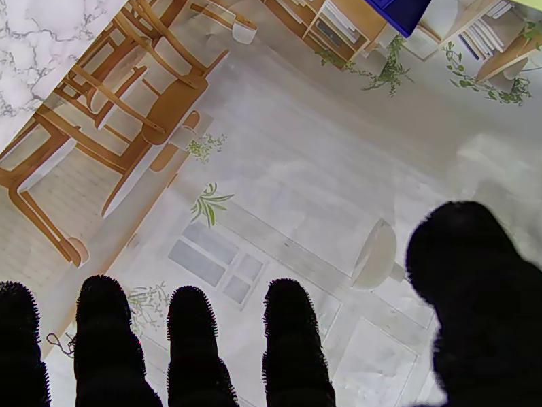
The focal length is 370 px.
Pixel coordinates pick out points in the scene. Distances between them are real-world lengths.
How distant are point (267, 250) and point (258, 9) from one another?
504 millimetres

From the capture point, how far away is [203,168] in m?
0.658

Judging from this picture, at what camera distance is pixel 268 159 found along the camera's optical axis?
708mm

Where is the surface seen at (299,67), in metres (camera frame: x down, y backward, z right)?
(-0.285, -0.811, 0.056)

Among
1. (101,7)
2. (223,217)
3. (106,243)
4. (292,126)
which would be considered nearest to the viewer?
(101,7)

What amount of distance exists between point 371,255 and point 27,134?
2.029 ft

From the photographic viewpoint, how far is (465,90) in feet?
3.194

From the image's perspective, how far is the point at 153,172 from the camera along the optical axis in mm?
624

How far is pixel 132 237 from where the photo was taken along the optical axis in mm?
579

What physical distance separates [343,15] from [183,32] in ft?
1.225

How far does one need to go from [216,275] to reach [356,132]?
1.369 ft

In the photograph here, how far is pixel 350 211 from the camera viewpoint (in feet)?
2.378

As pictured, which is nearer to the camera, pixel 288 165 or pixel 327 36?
pixel 288 165

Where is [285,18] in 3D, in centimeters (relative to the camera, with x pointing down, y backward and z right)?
(-39.4, -81.9, 2.7)

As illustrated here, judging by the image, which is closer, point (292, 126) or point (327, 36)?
point (292, 126)

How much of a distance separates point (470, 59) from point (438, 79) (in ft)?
0.370

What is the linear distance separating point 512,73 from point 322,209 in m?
0.680

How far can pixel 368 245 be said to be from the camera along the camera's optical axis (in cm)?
71.4

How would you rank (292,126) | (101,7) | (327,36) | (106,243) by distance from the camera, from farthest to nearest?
(327,36)
(292,126)
(106,243)
(101,7)

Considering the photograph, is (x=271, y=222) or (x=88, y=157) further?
(x=271, y=222)

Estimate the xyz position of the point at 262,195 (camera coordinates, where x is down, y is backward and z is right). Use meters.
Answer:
(-0.014, -0.678, -0.017)

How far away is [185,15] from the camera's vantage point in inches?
28.36

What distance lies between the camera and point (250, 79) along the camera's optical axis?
755mm
